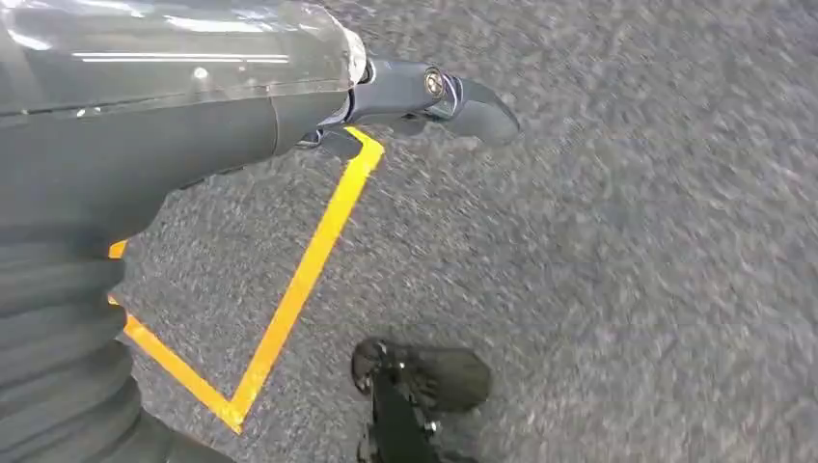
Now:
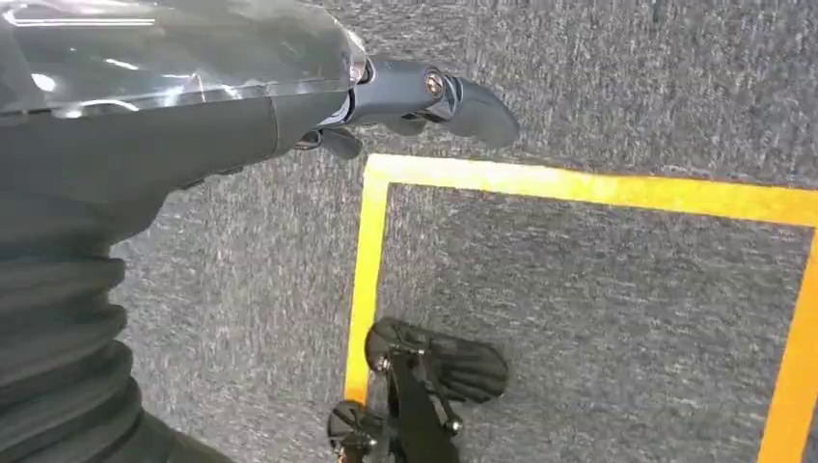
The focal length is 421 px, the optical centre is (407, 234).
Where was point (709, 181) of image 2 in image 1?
moved
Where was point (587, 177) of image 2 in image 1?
moved
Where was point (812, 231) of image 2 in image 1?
moved
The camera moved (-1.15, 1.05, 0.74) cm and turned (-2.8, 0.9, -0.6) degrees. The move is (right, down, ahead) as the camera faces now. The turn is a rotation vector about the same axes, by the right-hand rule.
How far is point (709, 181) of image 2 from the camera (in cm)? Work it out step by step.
Match in image 1: it moved, so can't triangulate
Depth: about 24.9 cm
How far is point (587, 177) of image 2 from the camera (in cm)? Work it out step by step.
Match in image 1: it moved, so can't triangulate
Depth: about 27.9 cm
